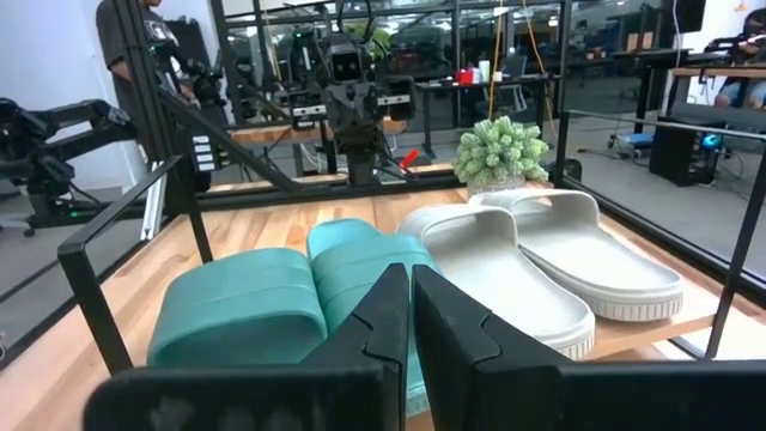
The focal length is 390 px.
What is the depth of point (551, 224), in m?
0.384
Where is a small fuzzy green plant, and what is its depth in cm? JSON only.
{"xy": [500, 150], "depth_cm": 60.0}
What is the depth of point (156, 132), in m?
0.687
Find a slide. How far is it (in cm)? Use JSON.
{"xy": [467, 232], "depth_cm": 36.2}
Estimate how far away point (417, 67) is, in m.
4.755
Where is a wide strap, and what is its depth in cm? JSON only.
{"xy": [572, 204], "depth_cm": 39.6}
